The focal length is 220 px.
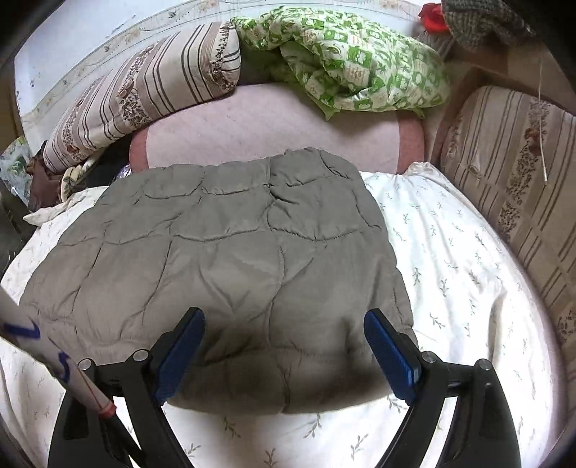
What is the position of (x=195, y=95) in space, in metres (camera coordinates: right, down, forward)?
(-0.212, -0.359, 0.397)

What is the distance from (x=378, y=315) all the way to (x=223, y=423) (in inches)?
5.86

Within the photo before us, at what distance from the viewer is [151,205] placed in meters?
0.217

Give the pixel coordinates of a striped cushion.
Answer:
(518, 169)

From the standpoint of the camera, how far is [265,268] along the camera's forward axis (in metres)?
0.164

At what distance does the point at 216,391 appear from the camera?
0.385ft

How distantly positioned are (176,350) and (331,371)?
0.316ft

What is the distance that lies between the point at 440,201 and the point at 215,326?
45.1cm

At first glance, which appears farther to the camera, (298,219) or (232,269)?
(298,219)

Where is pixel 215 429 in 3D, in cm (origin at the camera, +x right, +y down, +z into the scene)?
(-5.7, 14.7, 12.8)

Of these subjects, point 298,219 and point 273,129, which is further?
point 273,129

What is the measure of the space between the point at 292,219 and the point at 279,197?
3.6cm

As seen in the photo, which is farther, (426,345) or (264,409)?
(426,345)

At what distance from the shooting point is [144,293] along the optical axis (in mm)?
149

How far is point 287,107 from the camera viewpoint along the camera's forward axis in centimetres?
41.8

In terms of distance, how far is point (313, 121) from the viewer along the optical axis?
421 millimetres

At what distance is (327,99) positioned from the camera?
0.367m

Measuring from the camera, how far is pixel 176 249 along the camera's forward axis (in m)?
0.173

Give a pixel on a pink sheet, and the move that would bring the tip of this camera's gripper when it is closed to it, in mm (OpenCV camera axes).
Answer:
(273, 130), offset (-27, -292, 302)
